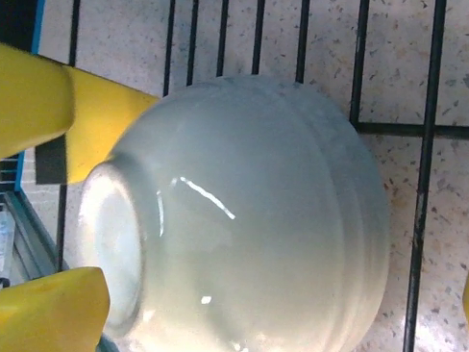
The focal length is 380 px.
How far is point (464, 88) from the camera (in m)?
0.127
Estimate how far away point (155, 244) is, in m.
0.094
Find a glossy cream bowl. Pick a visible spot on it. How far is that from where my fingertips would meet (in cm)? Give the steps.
Where the fingertips would meet: pixel (284, 286), depth ≈ 9.3 cm
Glossy cream bowl: pixel (234, 219), depth ≈ 9.3 cm
Forward = object depth - fingertip depth = 9.3 - 9.3 = 0.0 cm
Right of the fingertips ≈ -1.2 cm
Down from the fingertips ≈ -1.7 cm
Total distance = √(forward² + right² + down²) = √(0.0² + (-1.2)² + (-1.7)²) = 2.1 cm
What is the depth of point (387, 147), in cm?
14.6
